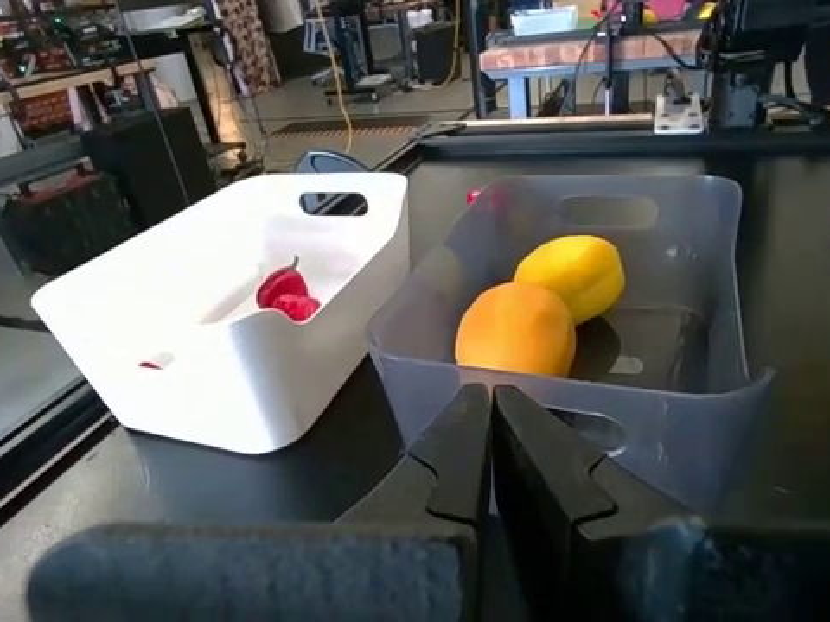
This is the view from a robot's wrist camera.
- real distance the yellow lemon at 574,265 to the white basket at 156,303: 0.255 m
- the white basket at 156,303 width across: 0.192 m
